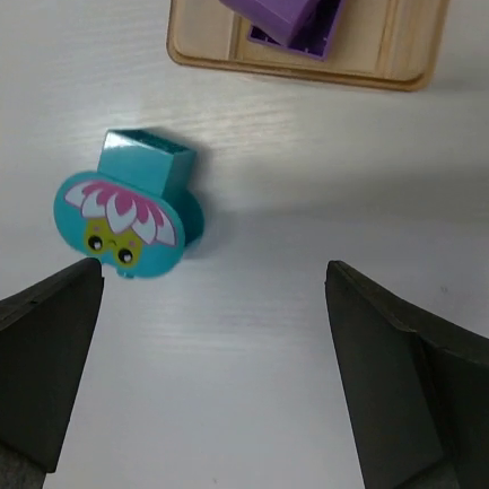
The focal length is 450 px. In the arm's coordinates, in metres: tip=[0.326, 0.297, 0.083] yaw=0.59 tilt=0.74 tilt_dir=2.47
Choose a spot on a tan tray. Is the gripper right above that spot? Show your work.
Tan tray: at (385, 45)
Going straight down, the gripper lands at: (254, 232)
Error right in the image: about 0.055 m
Error up in the image: about 0.082 m
Image right, in the arm's axes = (cos(yaw), sin(yaw)) = (cos(0.59), sin(0.59)) = (0.831, 0.556)
Image up, in the arm's axes = (-sin(yaw), cos(yaw)) = (-0.556, 0.831)
Move = error right * image right + error up * image up = 0.055 * (0.831, 0.556) + 0.082 * (-0.556, 0.831) = (0.000, 0.099) m
Goal = tip + move = (0.326, 0.297) + (0.000, 0.099) = (0.326, 0.396) m
Distance to move = sqrt(0.000^2 + 0.099^2) = 0.099 m
Lined up (within 0.02 m)? 0.099 >= 0.02, so no
